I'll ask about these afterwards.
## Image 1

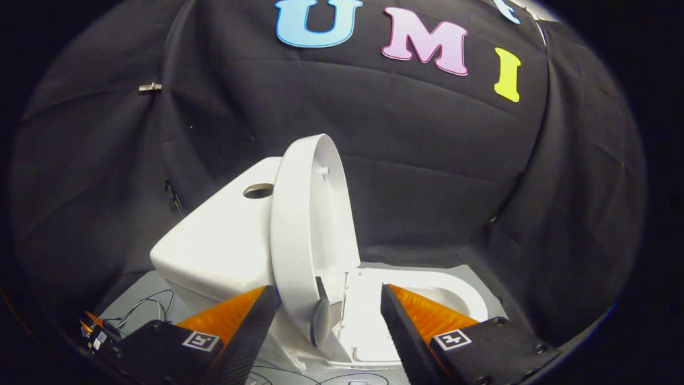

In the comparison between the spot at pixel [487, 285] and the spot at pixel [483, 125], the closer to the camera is the spot at pixel [483, 125].
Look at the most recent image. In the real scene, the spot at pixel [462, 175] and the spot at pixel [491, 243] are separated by 549 mm, point to point.
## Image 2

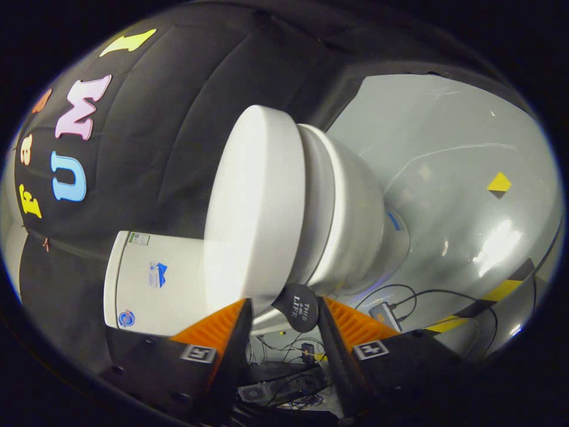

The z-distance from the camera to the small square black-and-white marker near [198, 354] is 61 mm.
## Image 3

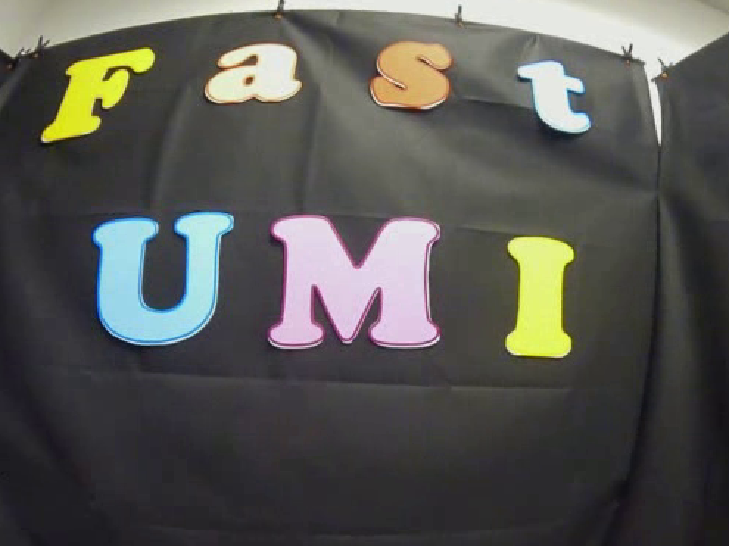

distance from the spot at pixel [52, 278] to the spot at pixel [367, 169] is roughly 809 mm
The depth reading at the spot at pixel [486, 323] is 1012 mm.
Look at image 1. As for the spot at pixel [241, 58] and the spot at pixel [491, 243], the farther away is the spot at pixel [491, 243].
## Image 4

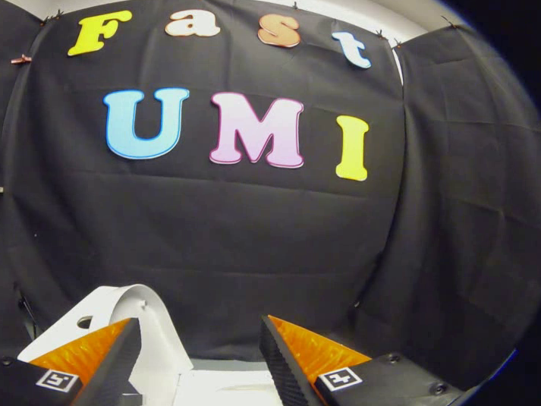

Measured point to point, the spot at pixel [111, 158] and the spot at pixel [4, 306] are 1072 mm apart.
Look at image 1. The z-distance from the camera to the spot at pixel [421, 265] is 1074 mm.
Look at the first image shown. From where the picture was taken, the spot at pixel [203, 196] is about 985 mm away.
